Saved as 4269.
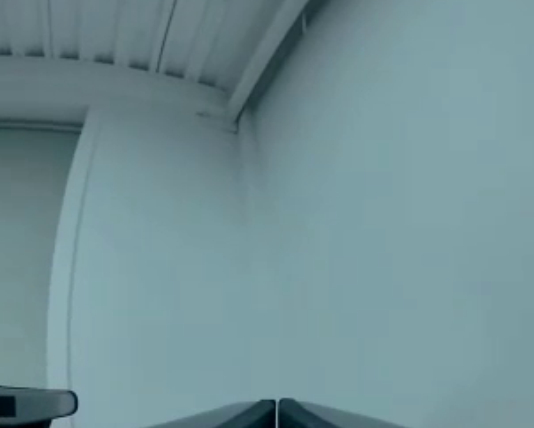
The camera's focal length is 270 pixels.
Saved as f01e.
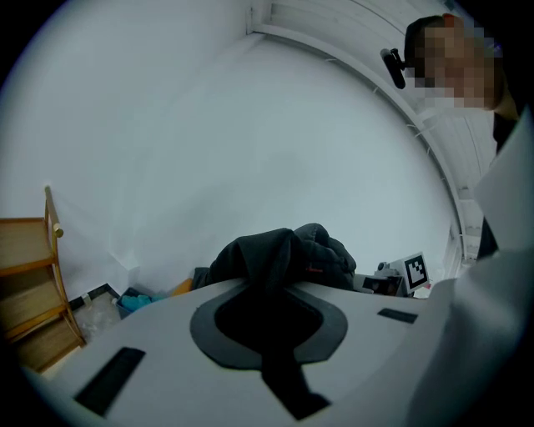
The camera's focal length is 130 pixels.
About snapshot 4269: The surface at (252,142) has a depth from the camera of 1614 mm.
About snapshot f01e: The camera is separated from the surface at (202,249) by 623 mm.
